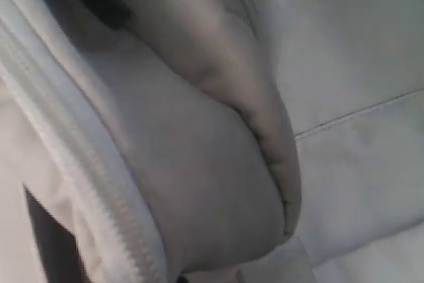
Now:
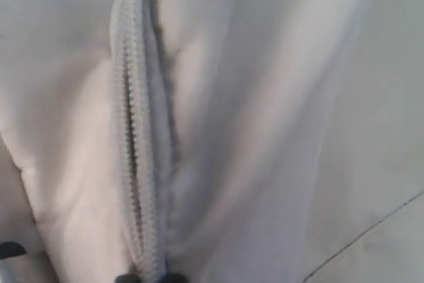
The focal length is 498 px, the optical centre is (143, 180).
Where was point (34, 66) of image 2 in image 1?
out of view
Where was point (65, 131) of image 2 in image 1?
out of view
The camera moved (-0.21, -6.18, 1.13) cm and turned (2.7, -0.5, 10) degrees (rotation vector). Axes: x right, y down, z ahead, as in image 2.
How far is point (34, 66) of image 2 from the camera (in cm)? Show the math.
Same point in image 1: out of view, so can't triangulate
Depth ≈ 15.1 cm
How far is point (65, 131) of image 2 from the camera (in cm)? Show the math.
Same point in image 1: out of view, so can't triangulate
Depth ≈ 15.4 cm
